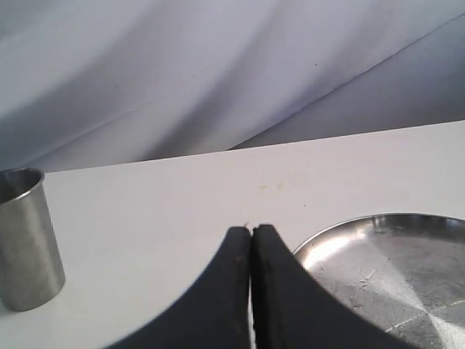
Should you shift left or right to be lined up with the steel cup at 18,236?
left
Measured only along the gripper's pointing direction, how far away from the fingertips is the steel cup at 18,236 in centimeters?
21.3
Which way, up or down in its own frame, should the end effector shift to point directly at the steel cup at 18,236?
down
